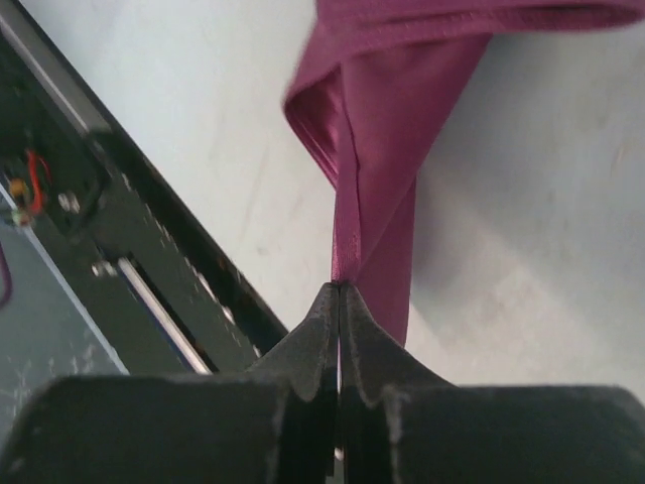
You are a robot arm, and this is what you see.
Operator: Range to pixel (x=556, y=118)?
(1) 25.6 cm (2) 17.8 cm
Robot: 2
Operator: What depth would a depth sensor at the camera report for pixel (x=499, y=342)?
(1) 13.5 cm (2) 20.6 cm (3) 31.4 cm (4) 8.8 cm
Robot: 2
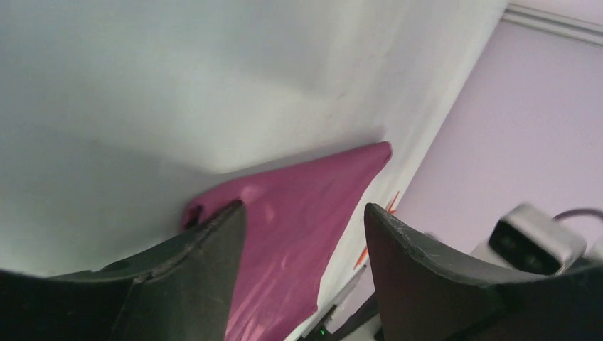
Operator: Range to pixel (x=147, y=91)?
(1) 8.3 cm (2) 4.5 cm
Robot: 1
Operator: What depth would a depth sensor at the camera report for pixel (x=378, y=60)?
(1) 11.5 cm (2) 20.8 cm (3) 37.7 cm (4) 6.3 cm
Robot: 2
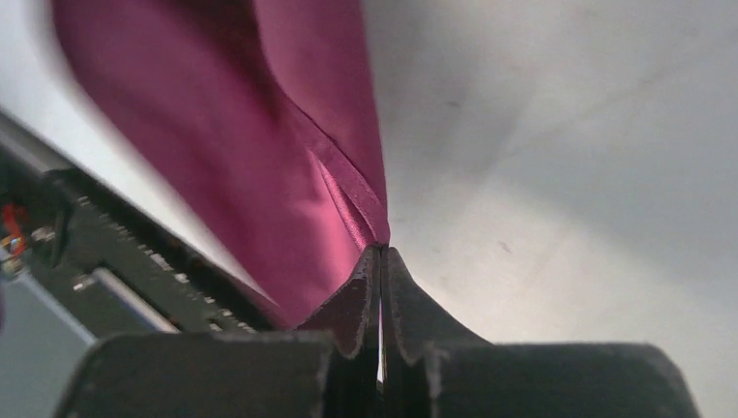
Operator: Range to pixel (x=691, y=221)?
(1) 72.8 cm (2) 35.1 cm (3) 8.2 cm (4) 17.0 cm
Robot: 4
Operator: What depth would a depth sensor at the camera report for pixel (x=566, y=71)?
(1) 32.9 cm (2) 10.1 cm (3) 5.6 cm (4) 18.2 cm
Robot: 4
